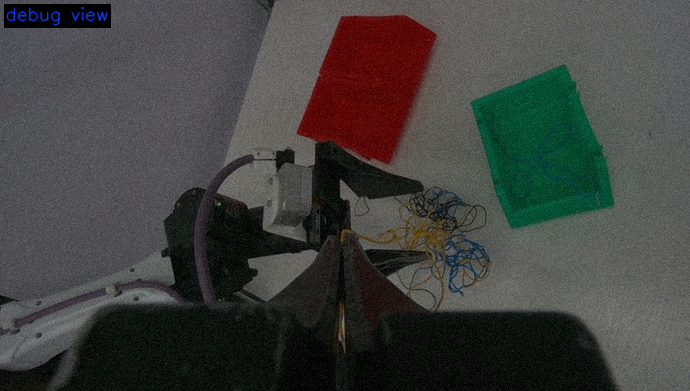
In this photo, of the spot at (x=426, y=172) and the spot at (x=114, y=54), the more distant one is the spot at (x=114, y=54).
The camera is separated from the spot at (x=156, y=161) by 80.7 centimeters.
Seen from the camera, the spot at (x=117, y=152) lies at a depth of 73.9 centimeters.
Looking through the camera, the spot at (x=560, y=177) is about 48.1 centimeters away.
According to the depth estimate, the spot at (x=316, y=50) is 79.3 centimeters from the camera.
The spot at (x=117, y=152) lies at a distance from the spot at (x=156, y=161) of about 8.4 centimeters.
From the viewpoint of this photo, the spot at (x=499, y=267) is 50.4 centimeters away.
